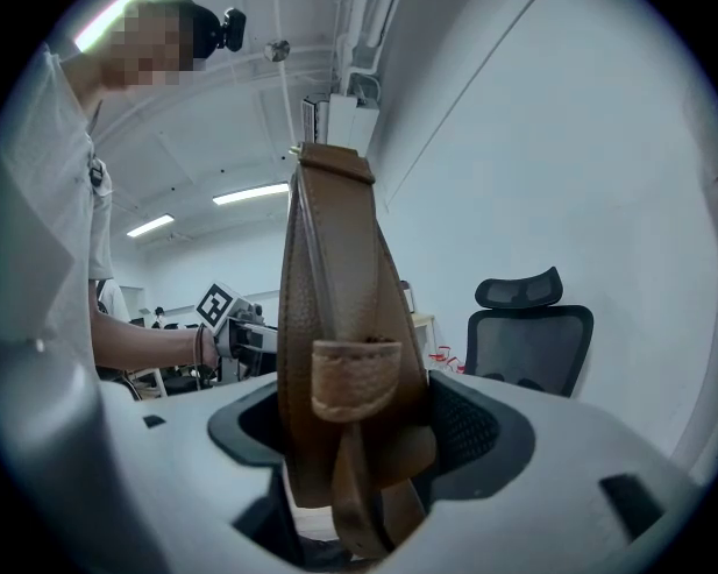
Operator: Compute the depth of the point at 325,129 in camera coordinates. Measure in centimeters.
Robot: About 153.6 centimeters
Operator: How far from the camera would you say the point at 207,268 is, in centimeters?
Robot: About 324.2 centimeters
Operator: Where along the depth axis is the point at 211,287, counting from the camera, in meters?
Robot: About 0.241 meters
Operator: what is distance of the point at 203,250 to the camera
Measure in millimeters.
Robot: About 3232 millimeters
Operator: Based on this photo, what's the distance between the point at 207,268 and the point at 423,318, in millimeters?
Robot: About 4390 millimeters
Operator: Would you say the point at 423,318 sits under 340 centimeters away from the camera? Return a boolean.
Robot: True
